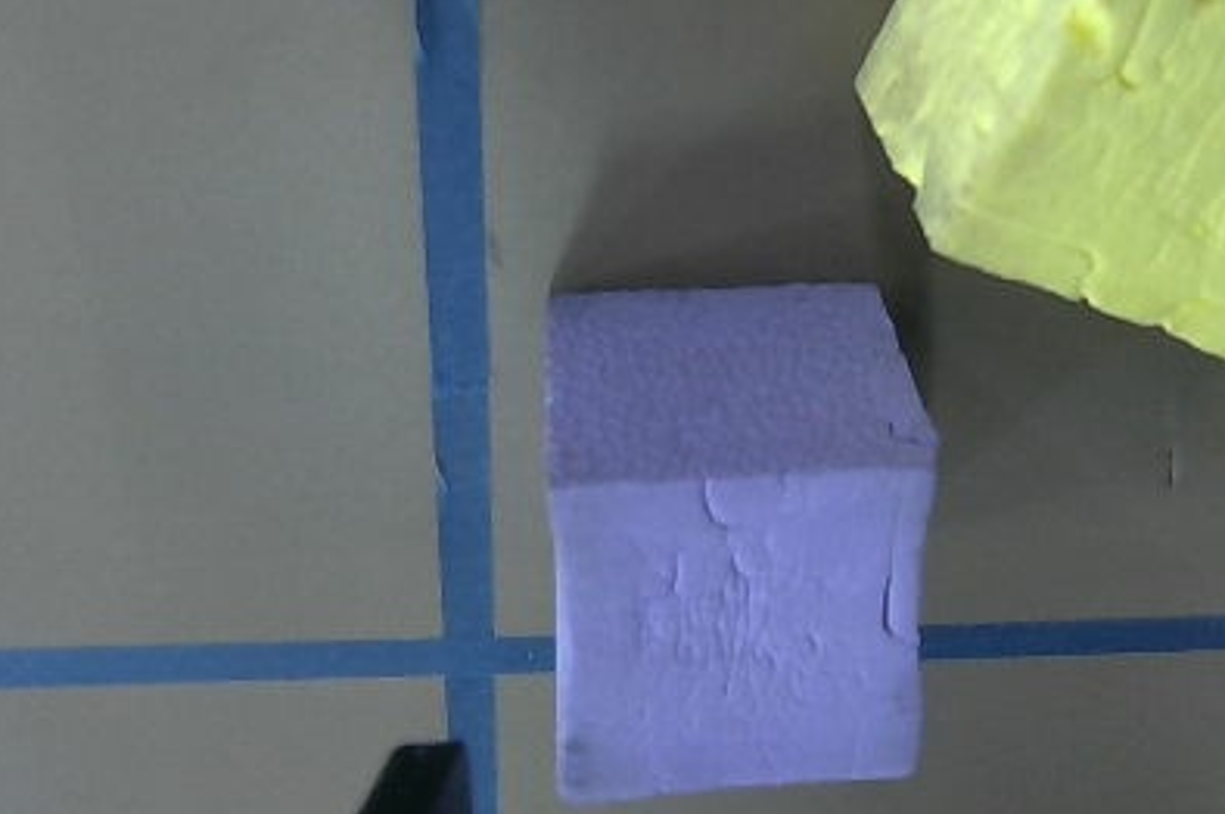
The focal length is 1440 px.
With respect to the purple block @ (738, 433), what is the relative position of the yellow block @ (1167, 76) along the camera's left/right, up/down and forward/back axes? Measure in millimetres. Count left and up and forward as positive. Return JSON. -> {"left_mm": -55, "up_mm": 49, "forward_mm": -32}
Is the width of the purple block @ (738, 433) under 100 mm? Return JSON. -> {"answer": true}
